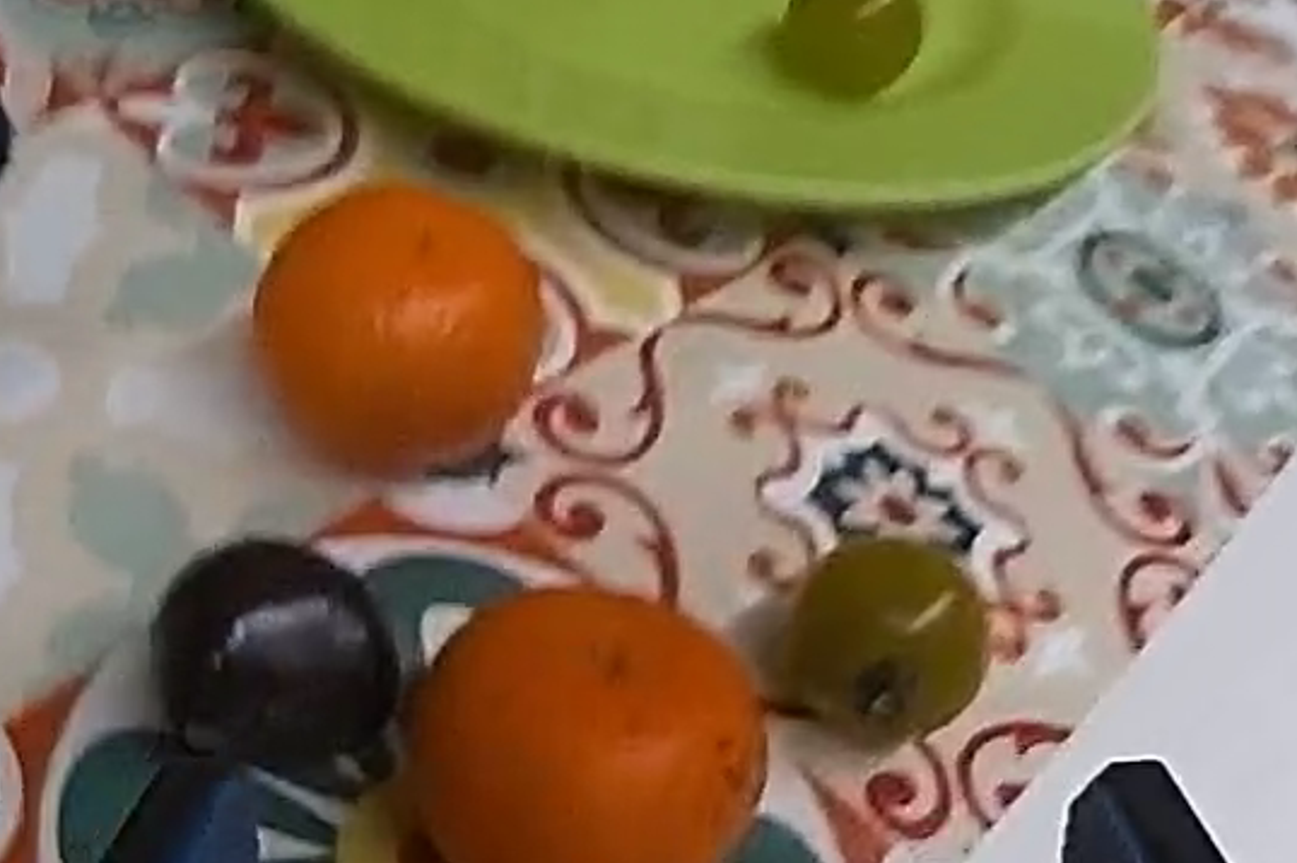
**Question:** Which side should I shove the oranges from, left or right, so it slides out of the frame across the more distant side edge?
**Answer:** left

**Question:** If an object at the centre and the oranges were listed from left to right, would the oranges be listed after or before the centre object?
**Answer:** before

